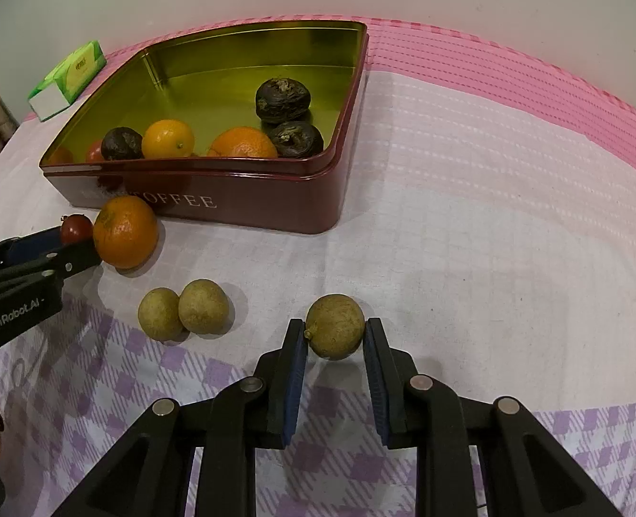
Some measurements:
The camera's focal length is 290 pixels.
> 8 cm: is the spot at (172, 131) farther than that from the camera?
yes
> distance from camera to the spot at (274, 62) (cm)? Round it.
It's about 23 cm away.
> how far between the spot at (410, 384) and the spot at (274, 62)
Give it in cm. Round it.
Around 27 cm.
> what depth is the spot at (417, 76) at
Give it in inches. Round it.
8 in or so.
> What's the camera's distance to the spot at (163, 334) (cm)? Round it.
It's about 12 cm away.
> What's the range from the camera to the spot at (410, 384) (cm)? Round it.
The depth is 7 cm.
